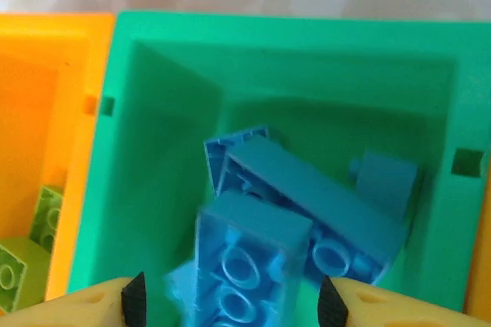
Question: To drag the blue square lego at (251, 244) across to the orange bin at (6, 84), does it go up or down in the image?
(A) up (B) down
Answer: (A) up

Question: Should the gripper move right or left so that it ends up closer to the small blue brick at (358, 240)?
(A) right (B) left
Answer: (A) right

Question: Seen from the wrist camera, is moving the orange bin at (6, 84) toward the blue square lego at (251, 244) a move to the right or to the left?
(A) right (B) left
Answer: (A) right

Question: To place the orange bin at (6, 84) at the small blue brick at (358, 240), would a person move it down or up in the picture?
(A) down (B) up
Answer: (A) down

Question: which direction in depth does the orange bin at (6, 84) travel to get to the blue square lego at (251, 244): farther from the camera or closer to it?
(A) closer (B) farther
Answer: (A) closer

